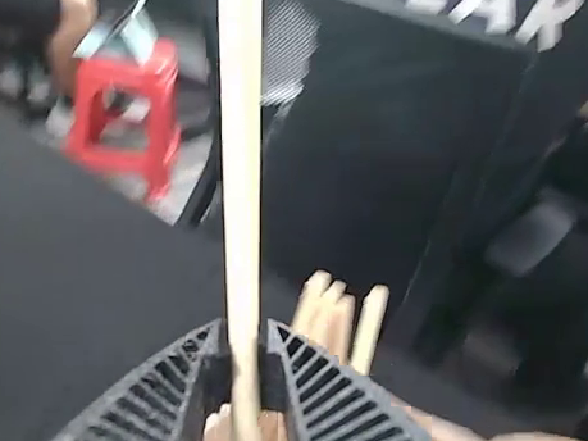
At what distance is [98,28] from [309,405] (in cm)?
176.7

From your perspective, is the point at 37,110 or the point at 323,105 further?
the point at 37,110

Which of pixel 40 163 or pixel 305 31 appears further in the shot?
pixel 305 31

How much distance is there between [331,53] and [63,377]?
44.1 cm

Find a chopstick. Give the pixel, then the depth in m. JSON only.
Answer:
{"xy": [240, 127], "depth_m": 0.125}

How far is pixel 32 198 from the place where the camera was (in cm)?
47.2

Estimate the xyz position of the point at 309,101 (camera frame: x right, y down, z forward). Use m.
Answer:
(0.018, -0.137, 0.678)

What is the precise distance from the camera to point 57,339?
364 millimetres

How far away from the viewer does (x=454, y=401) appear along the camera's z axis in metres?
0.403

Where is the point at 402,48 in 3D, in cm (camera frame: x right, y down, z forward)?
(11.1, -17.5, 60.0)

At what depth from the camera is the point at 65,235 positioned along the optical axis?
1.461 ft

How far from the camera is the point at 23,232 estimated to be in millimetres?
438

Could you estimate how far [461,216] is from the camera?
672 millimetres

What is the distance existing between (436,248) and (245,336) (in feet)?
1.968

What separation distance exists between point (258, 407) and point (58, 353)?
0.872 ft

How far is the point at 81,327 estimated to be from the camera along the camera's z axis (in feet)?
1.231

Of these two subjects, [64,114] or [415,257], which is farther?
[64,114]

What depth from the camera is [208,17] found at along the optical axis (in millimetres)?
707
